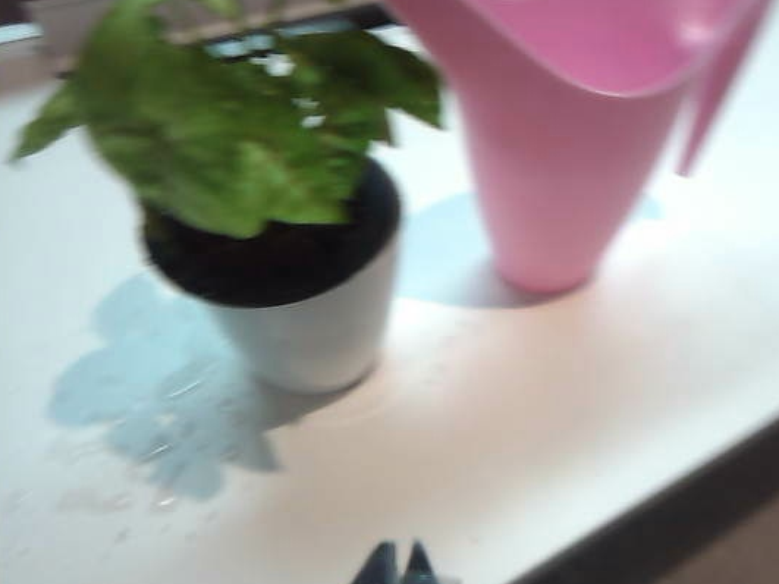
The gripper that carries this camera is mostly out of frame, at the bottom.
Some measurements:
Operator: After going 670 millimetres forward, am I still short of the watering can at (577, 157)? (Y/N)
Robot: N.
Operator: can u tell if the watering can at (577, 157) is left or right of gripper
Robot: Right for the watering can at (577, 157).
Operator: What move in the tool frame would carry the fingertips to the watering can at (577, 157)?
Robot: You'd move 66 millimetres to the right, 27 millimetres down and 290 millimetres forward.
